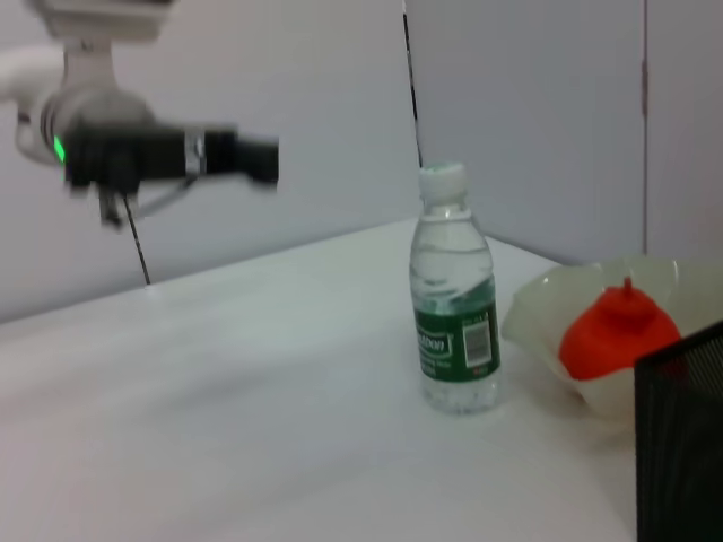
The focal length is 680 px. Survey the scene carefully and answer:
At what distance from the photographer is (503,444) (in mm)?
461

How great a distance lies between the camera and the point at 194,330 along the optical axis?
71.8 cm

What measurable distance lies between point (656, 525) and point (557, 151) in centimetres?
45.7

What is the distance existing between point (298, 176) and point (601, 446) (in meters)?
0.594

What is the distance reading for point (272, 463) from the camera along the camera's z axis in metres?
0.478

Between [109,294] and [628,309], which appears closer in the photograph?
[628,309]

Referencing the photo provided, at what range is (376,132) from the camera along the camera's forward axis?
0.950 m

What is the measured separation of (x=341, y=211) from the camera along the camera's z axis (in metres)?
0.966

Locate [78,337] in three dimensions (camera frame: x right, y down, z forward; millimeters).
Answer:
(-313, 69, 743)

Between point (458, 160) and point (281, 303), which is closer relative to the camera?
point (281, 303)

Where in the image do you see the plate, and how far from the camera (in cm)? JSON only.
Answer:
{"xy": [542, 329], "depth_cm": 53.6}

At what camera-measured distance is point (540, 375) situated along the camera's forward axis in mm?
538

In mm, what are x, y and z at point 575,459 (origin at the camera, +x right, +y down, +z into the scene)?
(131, 118, 438)

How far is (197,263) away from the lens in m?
0.914

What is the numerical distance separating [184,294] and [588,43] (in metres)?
0.520

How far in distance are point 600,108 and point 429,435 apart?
0.362 meters

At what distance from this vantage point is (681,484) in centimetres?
32.1
